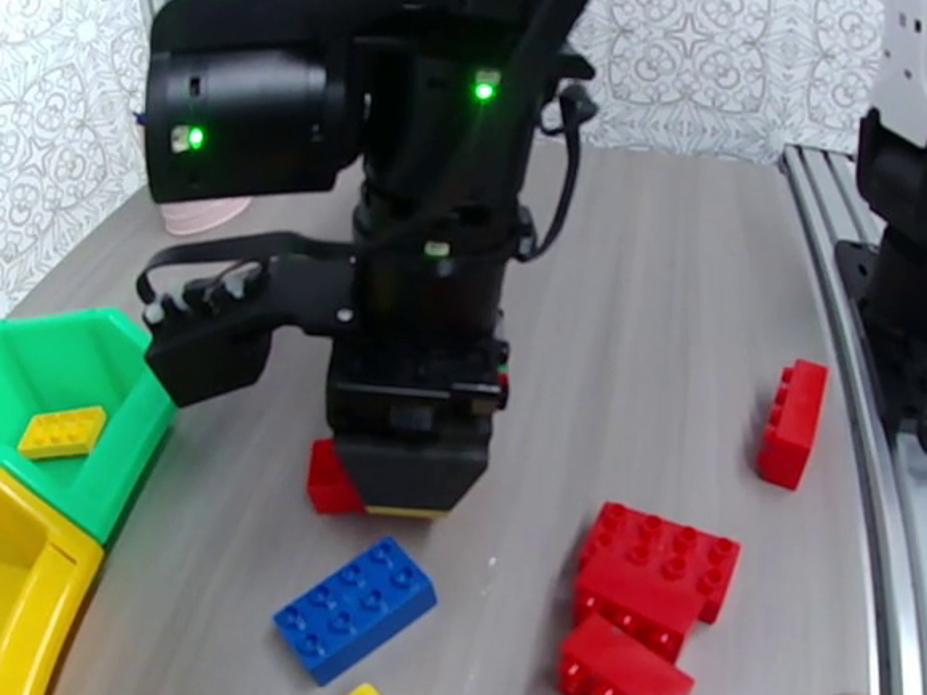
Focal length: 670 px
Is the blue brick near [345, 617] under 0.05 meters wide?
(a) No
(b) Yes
b
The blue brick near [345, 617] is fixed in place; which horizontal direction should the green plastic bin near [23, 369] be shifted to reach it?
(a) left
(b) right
b
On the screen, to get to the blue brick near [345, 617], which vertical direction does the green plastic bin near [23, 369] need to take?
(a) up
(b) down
b
